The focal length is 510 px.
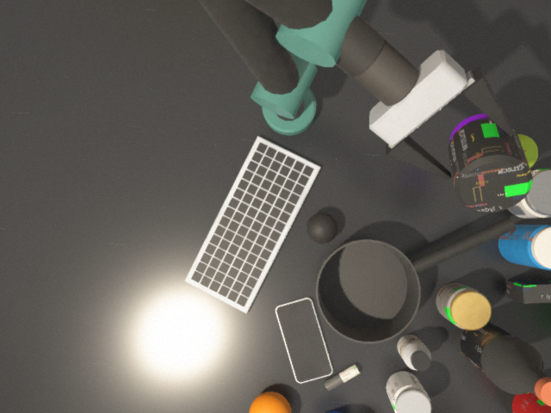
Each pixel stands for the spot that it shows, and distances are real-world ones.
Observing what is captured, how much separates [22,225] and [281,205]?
1.651 ft

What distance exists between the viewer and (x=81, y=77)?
990mm

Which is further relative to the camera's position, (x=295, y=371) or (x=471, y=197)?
(x=295, y=371)

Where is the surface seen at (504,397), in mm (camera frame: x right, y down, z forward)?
(404, 339, 904)

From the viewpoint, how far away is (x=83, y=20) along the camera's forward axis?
99.3cm

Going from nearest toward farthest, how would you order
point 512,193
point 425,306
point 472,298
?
point 512,193 < point 472,298 < point 425,306

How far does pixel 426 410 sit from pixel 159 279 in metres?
0.52

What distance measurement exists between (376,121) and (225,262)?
436 millimetres

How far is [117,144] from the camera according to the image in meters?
0.98

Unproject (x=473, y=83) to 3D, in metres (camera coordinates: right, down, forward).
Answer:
(0.226, -0.141, 0.583)

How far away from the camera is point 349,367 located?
0.92 metres

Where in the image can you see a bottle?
(414, 353)

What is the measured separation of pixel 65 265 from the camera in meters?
0.98

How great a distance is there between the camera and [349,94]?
947 millimetres

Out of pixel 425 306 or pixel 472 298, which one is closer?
pixel 472 298

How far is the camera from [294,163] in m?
0.94

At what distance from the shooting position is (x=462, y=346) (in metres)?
0.86

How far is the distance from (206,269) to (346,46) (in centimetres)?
52.3

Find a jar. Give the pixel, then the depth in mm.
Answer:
(487, 165), 601 mm

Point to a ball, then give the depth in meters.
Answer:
[322,228], 0.885 meters
